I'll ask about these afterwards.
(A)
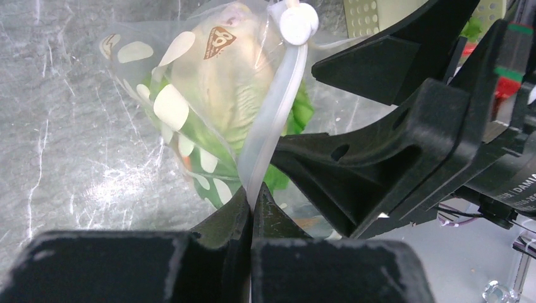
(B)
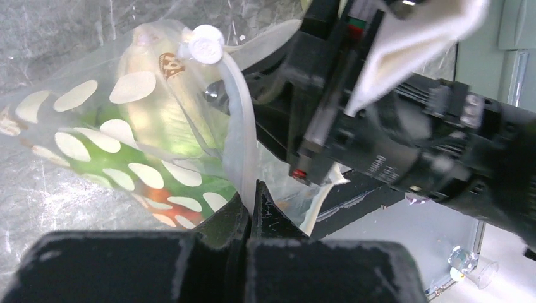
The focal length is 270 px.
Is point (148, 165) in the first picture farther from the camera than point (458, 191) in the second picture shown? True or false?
true

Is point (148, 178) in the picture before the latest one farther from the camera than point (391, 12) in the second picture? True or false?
true

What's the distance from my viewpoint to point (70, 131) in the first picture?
33 cm

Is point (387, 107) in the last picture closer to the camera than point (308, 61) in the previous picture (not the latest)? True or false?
true

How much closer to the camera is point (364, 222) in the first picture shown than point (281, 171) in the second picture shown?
31 cm

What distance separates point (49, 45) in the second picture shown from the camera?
27 cm

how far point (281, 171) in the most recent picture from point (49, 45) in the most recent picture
32 cm

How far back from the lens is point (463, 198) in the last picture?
12 cm

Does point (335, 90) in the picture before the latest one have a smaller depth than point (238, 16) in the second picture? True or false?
false

